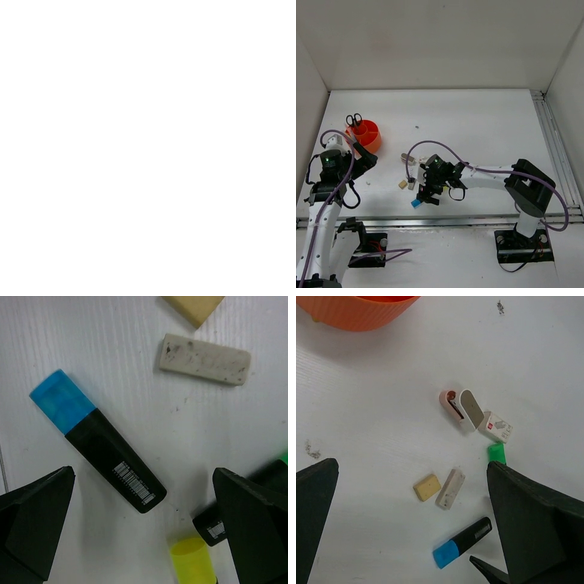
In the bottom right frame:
**Question:** Am I, at my fingertips, closer than 10 cm to the blue highlighter located at column 462, row 541?
**Answer:** No

**Question:** From the jaws, how far left or right is the beige eraser located at column 427, row 486, in centimeters?
**Answer:** Right 1.4 cm

**Question:** how far is the beige eraser located at column 427, row 486 in front of gripper along the direction its pointing
(in centimeters)
**Answer:** About 7.1 cm

**Question:** With 20 cm more along my pointing direction, would I still be short of the grey eraser located at column 450, row 488?
**Answer:** No

**Question:** Along the approach axis only, how far from the fingertips to the small white box located at column 497, row 426, in centimeters?
**Answer:** About 16.7 cm

**Question:** Tell me whether the grey eraser located at column 450, row 488 is left or right of the end effector.
**Answer:** Right

**Question:** How far to the side of the end effector does the small white box located at column 497, row 426 lie, in centimeters?
**Answer:** Right 12.2 cm

